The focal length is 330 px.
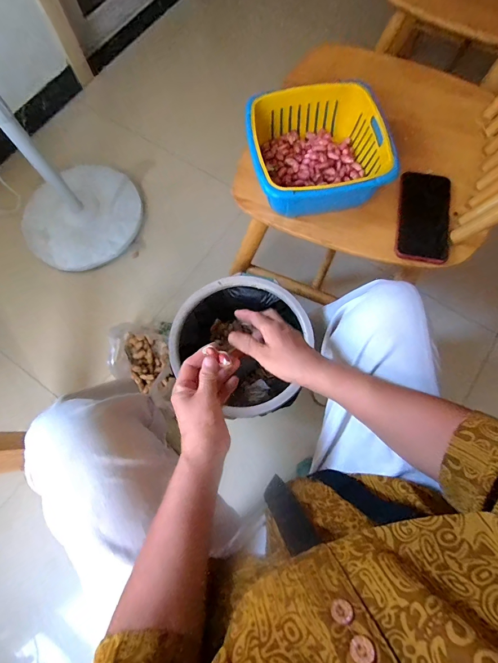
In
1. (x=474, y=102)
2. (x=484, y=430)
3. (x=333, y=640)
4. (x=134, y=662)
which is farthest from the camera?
(x=474, y=102)

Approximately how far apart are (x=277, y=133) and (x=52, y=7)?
107.7 cm

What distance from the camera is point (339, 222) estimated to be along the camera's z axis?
1.743 feet

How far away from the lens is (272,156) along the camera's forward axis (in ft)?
1.775

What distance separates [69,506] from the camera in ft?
1.173

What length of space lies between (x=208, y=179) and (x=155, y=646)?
3.579 feet

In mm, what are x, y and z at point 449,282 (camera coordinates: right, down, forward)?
(547, -133, 904)

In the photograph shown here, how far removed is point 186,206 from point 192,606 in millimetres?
997

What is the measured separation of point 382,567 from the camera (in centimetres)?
20.7

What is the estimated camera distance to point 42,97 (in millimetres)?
1137

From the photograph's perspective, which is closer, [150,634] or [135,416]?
[150,634]

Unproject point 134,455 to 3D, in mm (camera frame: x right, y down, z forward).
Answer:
(-140, 151, 404)

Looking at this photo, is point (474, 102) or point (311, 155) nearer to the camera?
point (311, 155)

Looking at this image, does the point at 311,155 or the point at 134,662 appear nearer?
the point at 134,662

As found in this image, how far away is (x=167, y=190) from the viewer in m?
1.060

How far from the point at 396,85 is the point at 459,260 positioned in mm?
400

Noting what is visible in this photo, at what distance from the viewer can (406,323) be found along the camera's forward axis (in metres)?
0.411

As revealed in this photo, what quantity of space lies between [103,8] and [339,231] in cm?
166.7

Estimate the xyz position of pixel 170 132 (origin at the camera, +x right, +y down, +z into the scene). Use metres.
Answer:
(-0.272, -0.690, 1.151)

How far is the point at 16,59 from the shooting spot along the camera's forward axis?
104.3 centimetres

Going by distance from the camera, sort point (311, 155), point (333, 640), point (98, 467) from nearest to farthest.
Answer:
point (333, 640) < point (98, 467) < point (311, 155)

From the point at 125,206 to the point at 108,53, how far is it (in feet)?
3.483

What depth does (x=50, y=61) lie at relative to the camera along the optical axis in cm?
110.9
